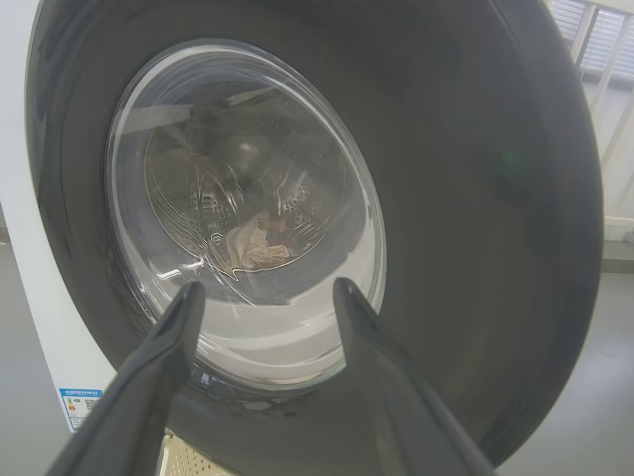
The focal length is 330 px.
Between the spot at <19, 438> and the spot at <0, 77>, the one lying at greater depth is the spot at <19, 438>.
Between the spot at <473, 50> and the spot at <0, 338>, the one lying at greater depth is the spot at <0, 338>.
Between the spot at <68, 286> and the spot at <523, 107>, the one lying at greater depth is the spot at <68, 286>.
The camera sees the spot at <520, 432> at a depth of 17.2 cm.
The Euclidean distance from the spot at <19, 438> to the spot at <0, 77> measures 58.6 cm.
